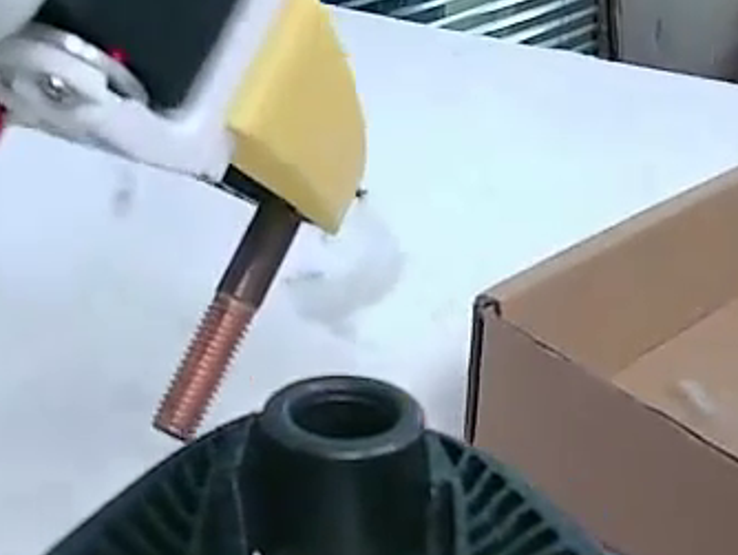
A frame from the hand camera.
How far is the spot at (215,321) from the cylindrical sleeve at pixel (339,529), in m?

~0.088 m

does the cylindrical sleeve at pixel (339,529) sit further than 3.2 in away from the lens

Yes

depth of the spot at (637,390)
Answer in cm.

~24.3 cm

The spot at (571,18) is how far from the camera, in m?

~0.969 m

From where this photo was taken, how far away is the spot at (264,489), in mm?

~116 mm

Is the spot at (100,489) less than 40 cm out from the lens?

Yes

